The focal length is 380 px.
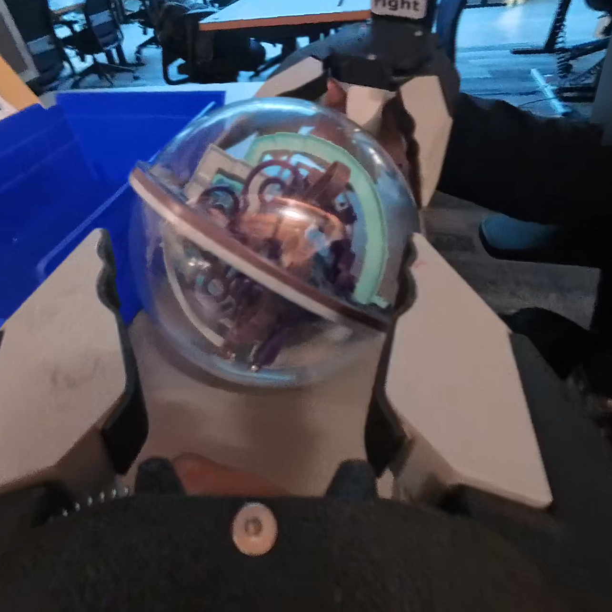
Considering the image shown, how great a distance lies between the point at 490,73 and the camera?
3062mm

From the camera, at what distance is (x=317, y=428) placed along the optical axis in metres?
0.230

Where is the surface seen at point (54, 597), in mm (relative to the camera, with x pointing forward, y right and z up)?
(45, -29, -33)

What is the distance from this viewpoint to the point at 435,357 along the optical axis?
0.085 metres

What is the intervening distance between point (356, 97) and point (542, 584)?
0.282m

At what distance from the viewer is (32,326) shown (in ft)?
0.262

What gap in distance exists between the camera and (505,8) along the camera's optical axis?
480.8 centimetres

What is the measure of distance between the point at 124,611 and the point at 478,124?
1.358ft

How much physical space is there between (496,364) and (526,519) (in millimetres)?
30

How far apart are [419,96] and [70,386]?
9.77 inches

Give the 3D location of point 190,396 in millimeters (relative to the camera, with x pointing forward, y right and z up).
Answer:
(243, -74, -55)

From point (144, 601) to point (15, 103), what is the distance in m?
0.532

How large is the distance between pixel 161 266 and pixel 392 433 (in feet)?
0.342

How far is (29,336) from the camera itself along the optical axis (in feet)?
0.255

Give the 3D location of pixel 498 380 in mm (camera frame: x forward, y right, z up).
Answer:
(82, 36, -13)

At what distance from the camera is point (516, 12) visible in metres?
4.617

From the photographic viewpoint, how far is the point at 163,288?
0.144 m

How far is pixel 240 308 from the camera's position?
0.136 meters
